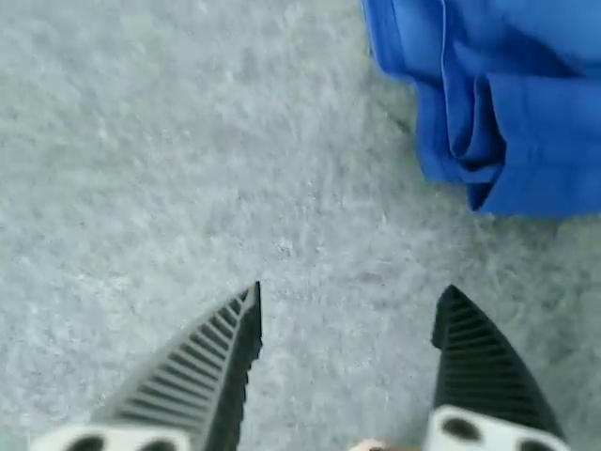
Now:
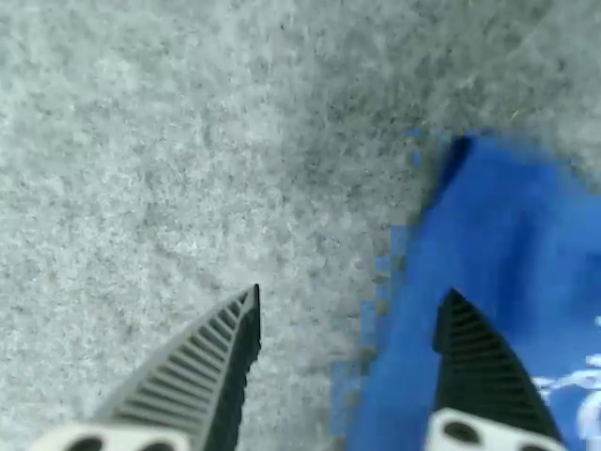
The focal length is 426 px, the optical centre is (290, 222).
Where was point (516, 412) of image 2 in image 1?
on the gripper
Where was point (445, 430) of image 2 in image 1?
on the gripper
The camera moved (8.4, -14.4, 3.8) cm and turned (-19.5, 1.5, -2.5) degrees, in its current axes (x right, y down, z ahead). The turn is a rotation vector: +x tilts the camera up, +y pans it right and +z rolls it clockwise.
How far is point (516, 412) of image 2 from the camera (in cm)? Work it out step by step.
In image 1: it moves with the camera, so can't triangulate
Depth ≈ 7.9 cm
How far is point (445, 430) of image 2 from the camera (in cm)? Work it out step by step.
In image 1: it moves with the camera, so can't triangulate
Depth ≈ 7.3 cm
